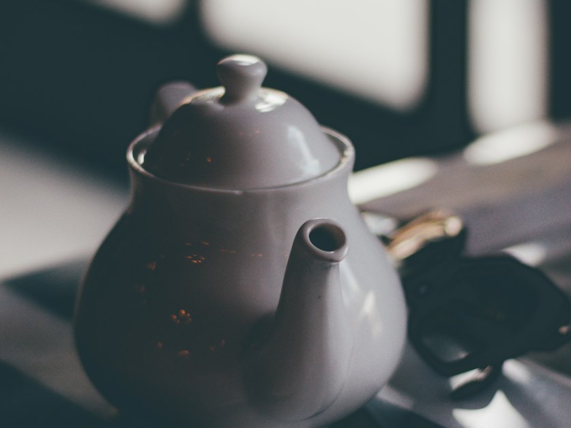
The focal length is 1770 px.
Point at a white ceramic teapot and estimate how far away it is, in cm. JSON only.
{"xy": [239, 273], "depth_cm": 66.4}
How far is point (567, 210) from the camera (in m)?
0.95
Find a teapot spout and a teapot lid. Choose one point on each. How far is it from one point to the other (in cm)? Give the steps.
Teapot spout: at (305, 332), depth ≈ 64.2 cm
Teapot lid: at (240, 135), depth ≈ 66.4 cm
Offset in the image plane ≈ 7.7 cm
Depth offset = 66.4 − 64.2 = 2.2 cm
Distance = √(offset in the image plane² + depth offset²) = √(7.7² + 2.2²) = 8.0 cm
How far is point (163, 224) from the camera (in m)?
0.67
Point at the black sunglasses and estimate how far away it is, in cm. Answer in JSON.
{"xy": [472, 302], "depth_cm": 77.3}
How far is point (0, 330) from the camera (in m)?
0.79
